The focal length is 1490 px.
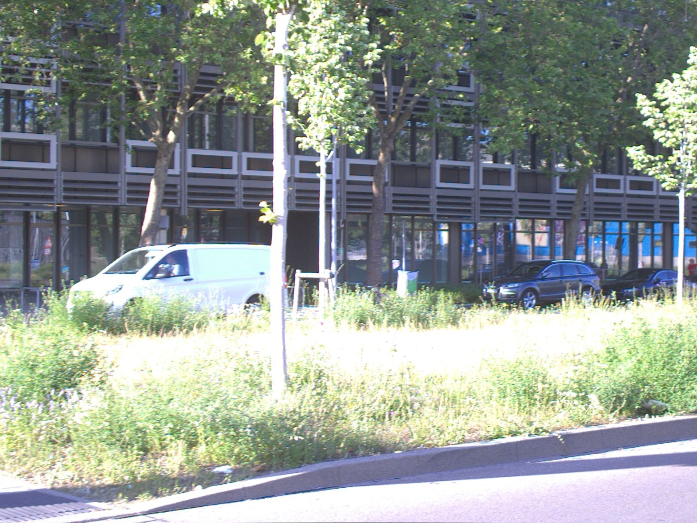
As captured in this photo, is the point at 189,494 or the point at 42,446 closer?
the point at 189,494

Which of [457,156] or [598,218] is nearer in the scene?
[457,156]

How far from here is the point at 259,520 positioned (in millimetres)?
7927

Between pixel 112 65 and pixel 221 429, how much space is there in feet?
130

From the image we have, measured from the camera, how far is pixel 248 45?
45800mm

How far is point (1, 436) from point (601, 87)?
41612 millimetres

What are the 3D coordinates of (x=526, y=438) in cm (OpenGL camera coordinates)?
(123, -122, -1034)

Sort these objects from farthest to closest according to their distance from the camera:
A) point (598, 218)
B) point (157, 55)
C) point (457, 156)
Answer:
point (598, 218) → point (457, 156) → point (157, 55)

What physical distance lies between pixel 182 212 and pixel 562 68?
1715 centimetres

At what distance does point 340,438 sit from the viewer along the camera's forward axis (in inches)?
374

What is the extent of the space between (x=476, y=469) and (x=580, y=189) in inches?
2277

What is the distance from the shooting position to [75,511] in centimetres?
788

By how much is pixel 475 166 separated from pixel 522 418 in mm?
53177

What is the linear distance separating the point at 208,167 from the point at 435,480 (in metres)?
44.4

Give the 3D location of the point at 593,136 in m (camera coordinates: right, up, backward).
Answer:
(8.60, 4.38, -52.47)

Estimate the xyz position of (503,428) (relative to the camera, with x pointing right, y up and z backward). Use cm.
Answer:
(111, -118, -1065)

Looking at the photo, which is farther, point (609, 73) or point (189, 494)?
point (609, 73)

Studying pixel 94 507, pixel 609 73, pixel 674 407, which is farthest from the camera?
pixel 609 73

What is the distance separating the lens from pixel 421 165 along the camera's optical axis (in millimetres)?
61644

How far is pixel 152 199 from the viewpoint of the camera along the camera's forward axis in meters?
51.9

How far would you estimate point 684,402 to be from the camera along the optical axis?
1188 cm

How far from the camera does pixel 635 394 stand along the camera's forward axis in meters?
11.7

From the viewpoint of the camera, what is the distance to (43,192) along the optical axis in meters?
48.9
